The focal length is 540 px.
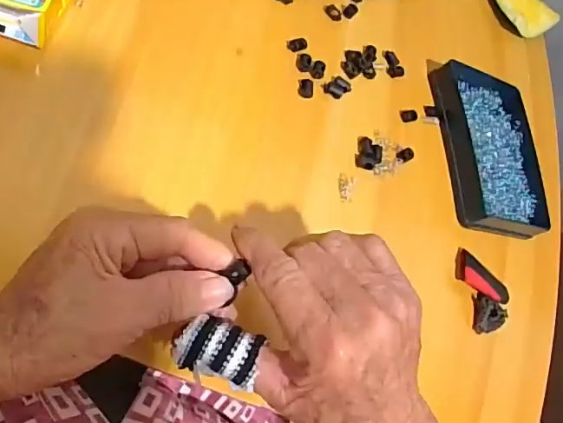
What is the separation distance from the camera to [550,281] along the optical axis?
0.50m

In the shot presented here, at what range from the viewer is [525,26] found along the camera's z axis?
58.3 centimetres

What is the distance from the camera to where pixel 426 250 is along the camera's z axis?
0.42 metres

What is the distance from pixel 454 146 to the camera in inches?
17.92

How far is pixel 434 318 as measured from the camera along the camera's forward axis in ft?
1.35

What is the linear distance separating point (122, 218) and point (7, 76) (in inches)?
6.06

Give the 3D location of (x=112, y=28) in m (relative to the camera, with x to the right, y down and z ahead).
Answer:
(-0.108, -0.131, 0.349)

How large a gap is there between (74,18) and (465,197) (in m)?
0.33

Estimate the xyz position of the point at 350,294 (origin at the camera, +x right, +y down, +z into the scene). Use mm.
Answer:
(32, 36, 244)

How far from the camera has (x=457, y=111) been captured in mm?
456

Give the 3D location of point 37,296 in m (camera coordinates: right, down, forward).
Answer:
(-0.099, 0.034, 0.200)

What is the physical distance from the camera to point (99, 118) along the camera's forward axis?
1.062 ft

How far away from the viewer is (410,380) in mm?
257

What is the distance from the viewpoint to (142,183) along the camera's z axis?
32.5cm
